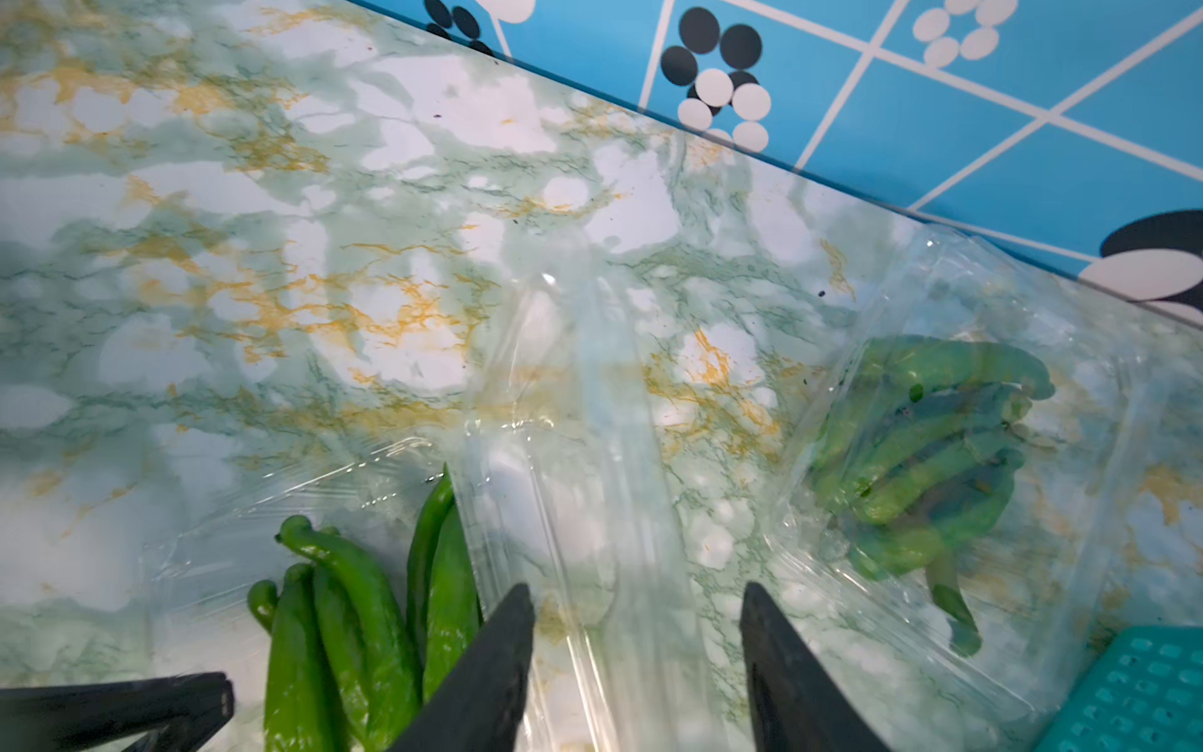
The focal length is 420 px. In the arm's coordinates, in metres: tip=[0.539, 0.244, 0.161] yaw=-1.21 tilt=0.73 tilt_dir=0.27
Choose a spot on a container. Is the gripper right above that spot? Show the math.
Container: pixel (967, 455)
Where the gripper would land: (603, 540)
Error right in the picture ≈ 0.186 m
Error up in the picture ≈ 0.041 m
Picture right, in the arm's axes = (cos(yaw), sin(yaw)) = (cos(-1.21), sin(-1.21)) = (0.353, -0.936)
Picture up, in the arm's axes = (-sin(yaw), cos(yaw)) = (0.936, 0.353)
Move = error right * picture right + error up * picture up = 0.186 * (0.353, -0.936) + 0.041 * (0.936, 0.353) = (0.104, -0.160) m
Goal = tip + move = (0.539, 0.244) + (0.104, -0.160) = (0.643, 0.084) m
Length of the move = sqrt(0.104^2 + (-0.160)^2) = 0.191 m
Lined up (within 0.02 m)? 0.191 >= 0.02, so no
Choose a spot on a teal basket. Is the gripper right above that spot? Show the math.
Teal basket: pixel (1100, 716)
Where the gripper would land: (603, 540)
Error right in the picture ≈ 0.228 m
Error up in the picture ≈ -0.069 m
Picture right, in the arm's axes = (cos(yaw), sin(yaw)) = (cos(-1.21), sin(-1.21)) = (0.353, -0.936)
Picture up, in the arm's axes = (-sin(yaw), cos(yaw)) = (0.936, 0.353)
Move = error right * picture right + error up * picture up = 0.228 * (0.353, -0.936) + (-0.069) * (0.936, 0.353) = (0.016, -0.238) m
Goal = tip + move = (0.539, 0.244) + (0.016, -0.238) = (0.555, 0.006) m
Length of the move = sqrt(0.016^2 + (-0.238)^2) = 0.239 m
Lined up (within 0.02 m)? 0.239 >= 0.02, so no
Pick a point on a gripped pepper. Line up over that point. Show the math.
Gripped pepper: pixel (302, 724)
Where the gripper would land: (603, 540)
Error right in the picture ≈ -0.123 m
Error up in the picture ≈ -0.064 m
Picture right, in the arm's axes = (cos(yaw), sin(yaw)) = (cos(-1.21), sin(-1.21)) = (0.353, -0.936)
Picture up, in the arm's axes = (-sin(yaw), cos(yaw)) = (0.936, 0.353)
Move = error right * picture right + error up * picture up = -0.123 * (0.353, -0.936) + (-0.064) * (0.936, 0.353) = (-0.103, 0.093) m
Goal = tip + move = (0.539, 0.244) + (-0.103, 0.093) = (0.436, 0.337) m
Length of the move = sqrt((-0.103)^2 + 0.093^2) = 0.139 m
Lined up before the move (within 0.02 m)? 0.139 >= 0.02, so no
